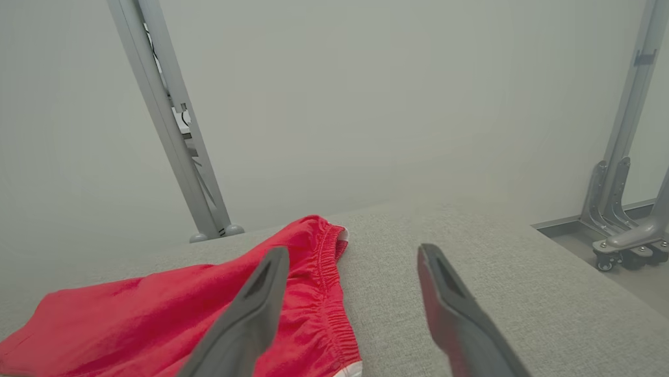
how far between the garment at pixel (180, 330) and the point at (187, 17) About 20.6 inches apart.
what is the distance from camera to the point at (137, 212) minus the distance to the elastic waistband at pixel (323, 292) Around 16.1 inches deeper.
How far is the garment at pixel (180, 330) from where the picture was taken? It's 9.3 inches away.
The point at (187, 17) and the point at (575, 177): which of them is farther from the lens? The point at (575, 177), by depth.
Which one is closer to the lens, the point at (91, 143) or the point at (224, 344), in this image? The point at (224, 344), by the look of it.
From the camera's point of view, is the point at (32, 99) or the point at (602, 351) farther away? I think the point at (32, 99).
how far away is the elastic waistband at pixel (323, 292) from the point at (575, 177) Approximately 34.4 inches.
